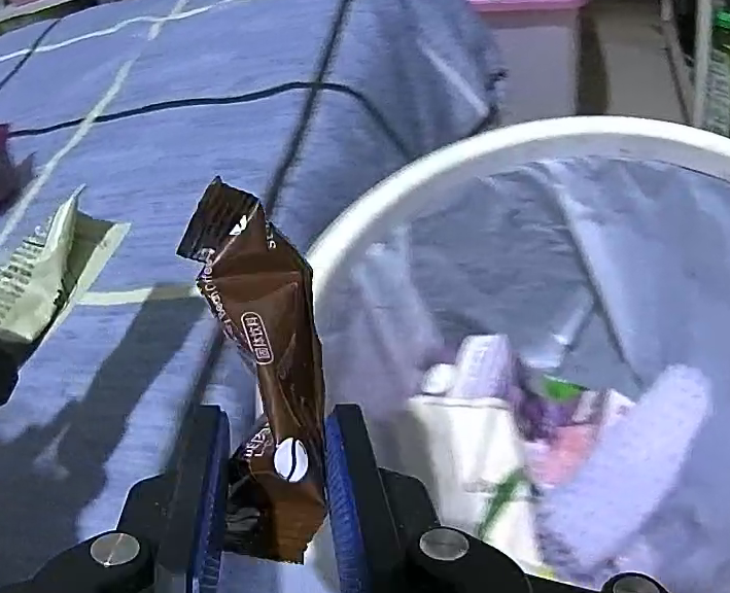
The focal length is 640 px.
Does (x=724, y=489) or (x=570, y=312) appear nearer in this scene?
(x=724, y=489)

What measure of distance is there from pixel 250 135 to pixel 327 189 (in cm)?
5.9

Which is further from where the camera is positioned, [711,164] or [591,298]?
[591,298]

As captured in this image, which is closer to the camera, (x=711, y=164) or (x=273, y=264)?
(x=273, y=264)

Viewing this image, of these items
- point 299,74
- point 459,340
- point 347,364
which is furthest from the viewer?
point 299,74

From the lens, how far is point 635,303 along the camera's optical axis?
305 millimetres

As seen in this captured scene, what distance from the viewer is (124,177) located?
1.044 ft

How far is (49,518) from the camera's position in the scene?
0.609ft

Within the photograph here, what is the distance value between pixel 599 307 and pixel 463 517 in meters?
0.146

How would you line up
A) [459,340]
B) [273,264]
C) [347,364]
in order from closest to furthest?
[273,264]
[347,364]
[459,340]

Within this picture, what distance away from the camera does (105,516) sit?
184 millimetres

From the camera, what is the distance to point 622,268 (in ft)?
0.982

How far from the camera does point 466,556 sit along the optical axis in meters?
0.079

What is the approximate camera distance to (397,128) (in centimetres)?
36.8

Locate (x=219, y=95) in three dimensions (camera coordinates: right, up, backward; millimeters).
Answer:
(-84, 120, -357)

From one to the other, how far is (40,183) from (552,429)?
0.316m

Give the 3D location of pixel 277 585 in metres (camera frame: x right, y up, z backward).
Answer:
(-0.028, -0.104, -0.210)

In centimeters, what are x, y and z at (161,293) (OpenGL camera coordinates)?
(-8.3, 0.1, -25.0)

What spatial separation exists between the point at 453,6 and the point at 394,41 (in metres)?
0.127

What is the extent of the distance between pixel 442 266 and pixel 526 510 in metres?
0.118

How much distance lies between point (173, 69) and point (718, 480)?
0.409 metres

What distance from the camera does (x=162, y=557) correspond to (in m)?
0.077

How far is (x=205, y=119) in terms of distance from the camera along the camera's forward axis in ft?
1.115
